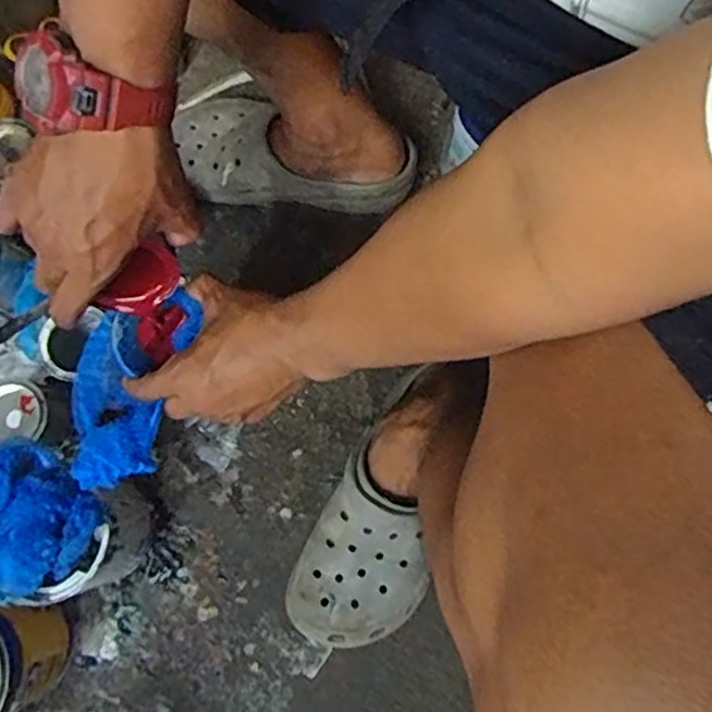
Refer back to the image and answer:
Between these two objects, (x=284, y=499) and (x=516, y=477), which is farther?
(x=284, y=499)

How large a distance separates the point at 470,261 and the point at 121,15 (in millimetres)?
213

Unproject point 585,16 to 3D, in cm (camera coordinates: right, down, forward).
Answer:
(10.8, -16.0, 30.9)

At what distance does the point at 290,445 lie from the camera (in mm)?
715

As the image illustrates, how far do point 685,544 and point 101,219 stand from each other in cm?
33.9

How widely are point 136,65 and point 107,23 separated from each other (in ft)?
0.08

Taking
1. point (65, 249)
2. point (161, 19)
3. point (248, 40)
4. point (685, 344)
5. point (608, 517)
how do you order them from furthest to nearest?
point (248, 40)
point (65, 249)
point (161, 19)
point (685, 344)
point (608, 517)

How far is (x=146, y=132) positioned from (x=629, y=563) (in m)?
0.32

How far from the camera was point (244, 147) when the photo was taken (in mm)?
680

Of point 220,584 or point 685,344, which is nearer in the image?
point 685,344

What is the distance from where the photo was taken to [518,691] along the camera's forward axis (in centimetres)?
21.3

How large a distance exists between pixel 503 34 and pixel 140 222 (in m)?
0.23

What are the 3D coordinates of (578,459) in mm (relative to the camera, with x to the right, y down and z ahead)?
(74, 34, 231)

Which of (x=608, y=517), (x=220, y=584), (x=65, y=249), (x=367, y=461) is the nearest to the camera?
(x=608, y=517)

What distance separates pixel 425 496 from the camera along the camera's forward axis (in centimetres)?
38.4

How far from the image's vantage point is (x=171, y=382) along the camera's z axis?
0.49 metres

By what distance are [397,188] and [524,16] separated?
1.252 ft

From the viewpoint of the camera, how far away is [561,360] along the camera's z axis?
0.893 feet

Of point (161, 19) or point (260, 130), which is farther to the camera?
point (260, 130)

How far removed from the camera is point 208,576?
27.37 inches

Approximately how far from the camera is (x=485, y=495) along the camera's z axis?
26.7cm

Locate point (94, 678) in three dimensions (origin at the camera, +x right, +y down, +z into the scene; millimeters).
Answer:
(-250, 305, 678)

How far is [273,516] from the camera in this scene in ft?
2.30
